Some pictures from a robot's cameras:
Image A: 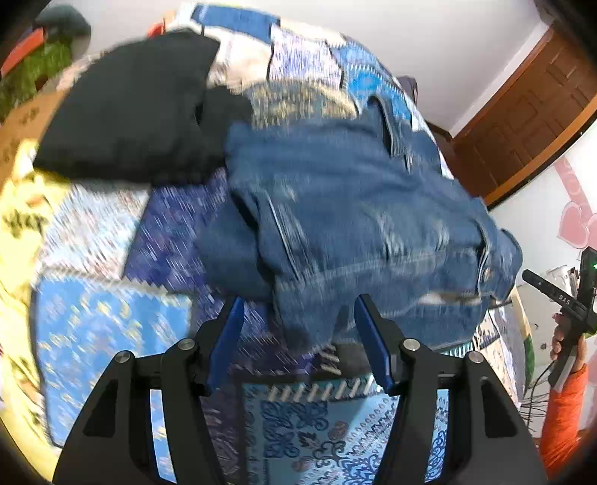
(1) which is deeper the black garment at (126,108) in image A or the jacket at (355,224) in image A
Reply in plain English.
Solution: the black garment
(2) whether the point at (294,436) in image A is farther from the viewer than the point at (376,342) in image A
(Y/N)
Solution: Y
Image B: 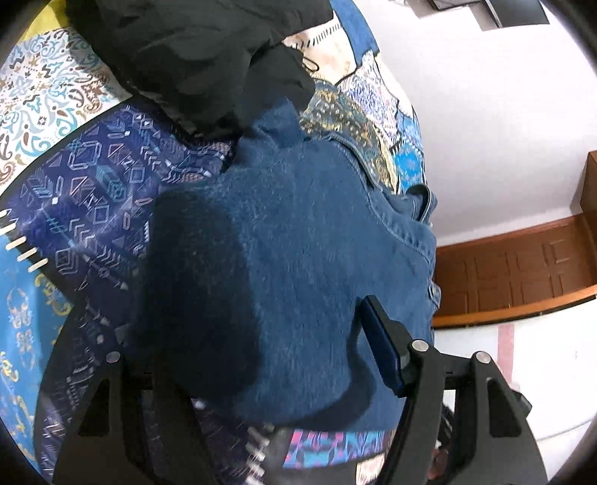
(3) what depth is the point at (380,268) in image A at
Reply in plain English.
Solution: Approximately 138 mm.
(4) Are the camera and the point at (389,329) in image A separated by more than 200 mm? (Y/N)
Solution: N
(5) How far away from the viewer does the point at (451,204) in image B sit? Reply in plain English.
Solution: Somewhere near 1601 mm.
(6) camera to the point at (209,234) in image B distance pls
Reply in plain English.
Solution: About 84 mm.
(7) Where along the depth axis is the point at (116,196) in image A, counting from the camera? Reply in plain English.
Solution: 213 mm or so.
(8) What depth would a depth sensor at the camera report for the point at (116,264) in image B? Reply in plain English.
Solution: About 92 mm from the camera.
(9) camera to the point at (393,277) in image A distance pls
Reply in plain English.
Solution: Estimated at 142 mm.
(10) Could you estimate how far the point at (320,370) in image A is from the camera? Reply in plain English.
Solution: 145 mm from the camera.
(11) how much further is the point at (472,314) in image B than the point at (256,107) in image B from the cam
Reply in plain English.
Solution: By about 805 mm.
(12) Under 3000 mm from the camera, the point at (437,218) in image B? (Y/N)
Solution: Y
